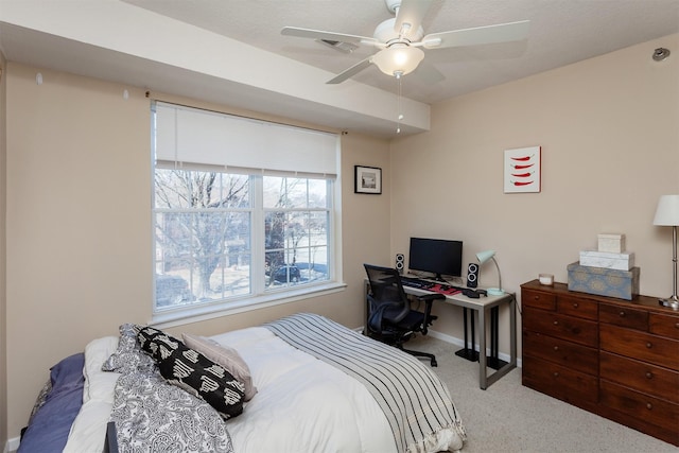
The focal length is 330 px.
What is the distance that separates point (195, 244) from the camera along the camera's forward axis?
2836 mm

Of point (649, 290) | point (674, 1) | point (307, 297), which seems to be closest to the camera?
point (674, 1)

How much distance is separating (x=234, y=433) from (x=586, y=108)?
3.35m

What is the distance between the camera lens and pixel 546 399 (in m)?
2.58

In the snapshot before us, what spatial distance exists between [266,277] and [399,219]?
1837 mm

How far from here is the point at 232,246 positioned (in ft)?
10.0

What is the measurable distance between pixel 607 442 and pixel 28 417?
373cm

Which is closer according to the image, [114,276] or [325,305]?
[114,276]

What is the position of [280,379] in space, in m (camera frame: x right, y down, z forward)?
(-0.33, 0.87, 1.87)

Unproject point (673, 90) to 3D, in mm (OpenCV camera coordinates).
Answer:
(2344, -954, 2311)

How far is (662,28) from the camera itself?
2201mm

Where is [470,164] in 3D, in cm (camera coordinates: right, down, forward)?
(138, -65, 347)

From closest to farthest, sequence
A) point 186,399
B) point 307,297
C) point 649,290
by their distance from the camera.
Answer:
point 186,399
point 649,290
point 307,297

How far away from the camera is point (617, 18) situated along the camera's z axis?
2076 millimetres

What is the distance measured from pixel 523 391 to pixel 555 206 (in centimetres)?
160

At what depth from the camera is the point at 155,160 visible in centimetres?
255

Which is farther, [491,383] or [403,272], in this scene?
[403,272]

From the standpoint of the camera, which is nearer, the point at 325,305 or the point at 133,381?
the point at 133,381

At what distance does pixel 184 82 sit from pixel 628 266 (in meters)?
3.43

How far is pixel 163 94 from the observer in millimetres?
2557

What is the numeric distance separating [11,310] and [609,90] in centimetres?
448

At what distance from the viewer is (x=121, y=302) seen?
2.42 m

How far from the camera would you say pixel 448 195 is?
12.1 ft
